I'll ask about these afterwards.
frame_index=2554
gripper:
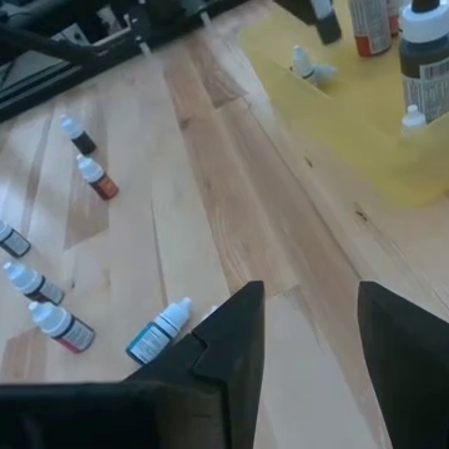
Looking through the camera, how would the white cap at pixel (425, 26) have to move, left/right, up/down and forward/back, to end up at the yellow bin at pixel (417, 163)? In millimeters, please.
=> 8 to the left; 83 down; 8 back
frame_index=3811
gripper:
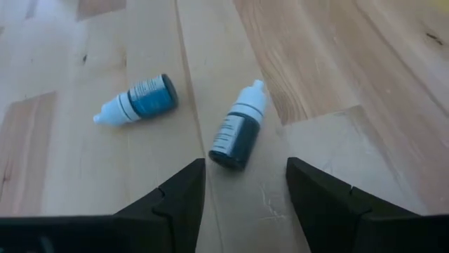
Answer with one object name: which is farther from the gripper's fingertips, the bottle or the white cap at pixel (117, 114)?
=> white cap
